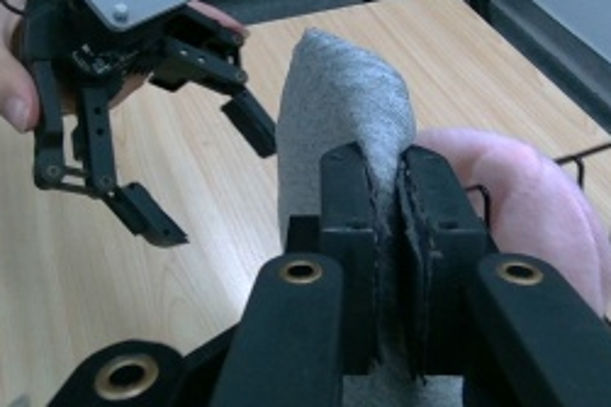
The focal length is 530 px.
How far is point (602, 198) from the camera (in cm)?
50.6
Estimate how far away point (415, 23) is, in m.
0.67
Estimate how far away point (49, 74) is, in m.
0.24
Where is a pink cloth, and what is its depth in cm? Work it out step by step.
Position in the image: (546, 222)
Opposite edges: (471, 129), (607, 304)
Size in pixels = √((607 - 471)² + (304 - 129)²) = 222 px
Physical size ≈ 11.2 cm
Distance from the camera = focal length · physical size / size in pixels = 530 · 11.2 / 222 = 26.7 cm
